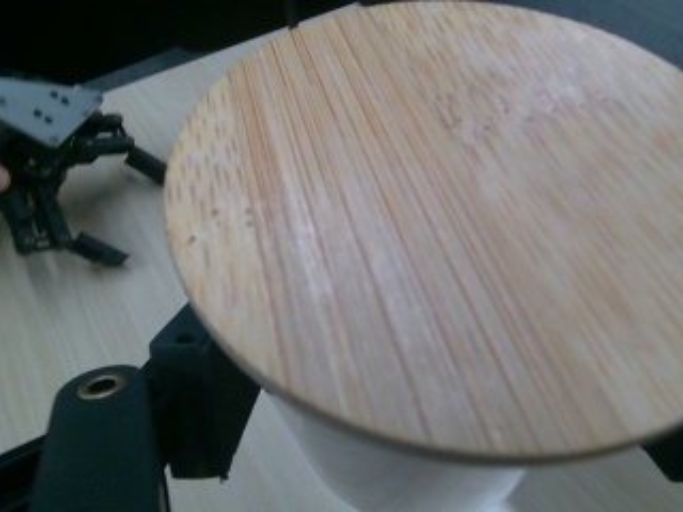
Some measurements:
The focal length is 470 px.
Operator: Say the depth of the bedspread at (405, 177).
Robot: I can't find the bedspread in this picture.
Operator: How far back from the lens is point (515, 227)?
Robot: 7.0 cm
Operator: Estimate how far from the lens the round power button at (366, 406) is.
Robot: I don't see the round power button anywhere in the frame.
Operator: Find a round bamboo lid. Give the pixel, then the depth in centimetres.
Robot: (485, 225), 7.0 cm
